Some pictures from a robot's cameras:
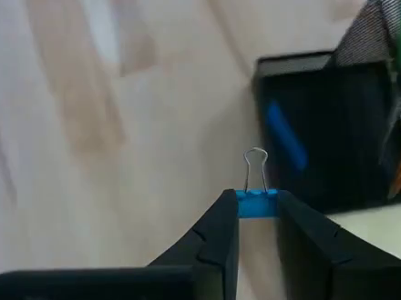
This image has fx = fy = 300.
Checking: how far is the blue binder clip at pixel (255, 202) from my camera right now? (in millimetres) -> 103
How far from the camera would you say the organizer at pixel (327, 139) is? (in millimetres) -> 205
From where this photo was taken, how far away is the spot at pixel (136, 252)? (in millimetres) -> 209
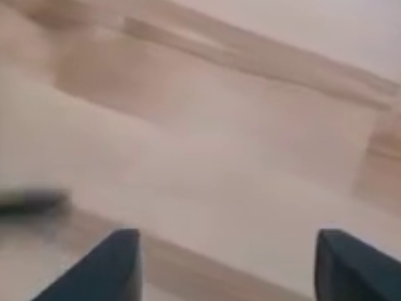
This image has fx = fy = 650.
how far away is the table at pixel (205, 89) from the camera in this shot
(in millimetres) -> 286
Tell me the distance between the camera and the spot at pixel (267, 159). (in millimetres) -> 276
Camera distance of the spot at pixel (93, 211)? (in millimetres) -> 271
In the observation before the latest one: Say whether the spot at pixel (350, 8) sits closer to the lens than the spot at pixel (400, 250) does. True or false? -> False.
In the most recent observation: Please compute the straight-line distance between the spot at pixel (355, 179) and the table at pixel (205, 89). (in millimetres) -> 75
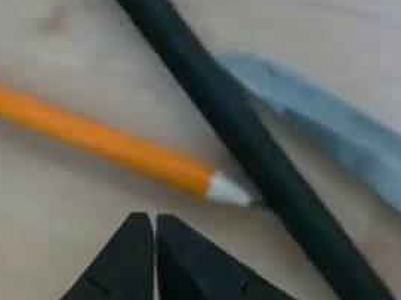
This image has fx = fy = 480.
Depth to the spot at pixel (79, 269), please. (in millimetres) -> 126
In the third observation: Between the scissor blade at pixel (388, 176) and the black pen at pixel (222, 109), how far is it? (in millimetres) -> 38
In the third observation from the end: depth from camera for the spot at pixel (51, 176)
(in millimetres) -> 226
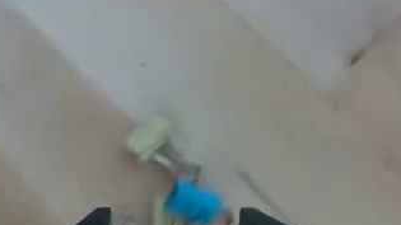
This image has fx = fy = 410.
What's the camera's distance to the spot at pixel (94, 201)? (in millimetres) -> 135
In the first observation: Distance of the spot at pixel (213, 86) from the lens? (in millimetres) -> 226
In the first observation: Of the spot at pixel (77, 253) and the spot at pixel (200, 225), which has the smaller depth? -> spot at pixel (200, 225)
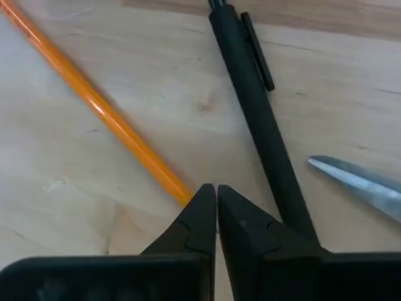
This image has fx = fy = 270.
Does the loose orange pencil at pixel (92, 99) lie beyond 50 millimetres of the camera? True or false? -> True.
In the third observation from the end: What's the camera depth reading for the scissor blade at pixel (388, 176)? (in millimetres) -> 112
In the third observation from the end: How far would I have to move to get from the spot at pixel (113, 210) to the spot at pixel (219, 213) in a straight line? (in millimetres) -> 27
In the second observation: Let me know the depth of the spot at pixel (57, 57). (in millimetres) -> 292
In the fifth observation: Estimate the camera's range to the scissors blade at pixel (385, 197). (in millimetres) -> 93
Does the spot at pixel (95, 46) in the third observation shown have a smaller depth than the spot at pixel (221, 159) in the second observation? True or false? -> True.
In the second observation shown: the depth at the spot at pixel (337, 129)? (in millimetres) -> 280
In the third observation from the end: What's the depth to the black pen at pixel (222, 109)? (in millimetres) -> 111
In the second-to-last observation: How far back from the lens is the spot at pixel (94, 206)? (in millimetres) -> 135
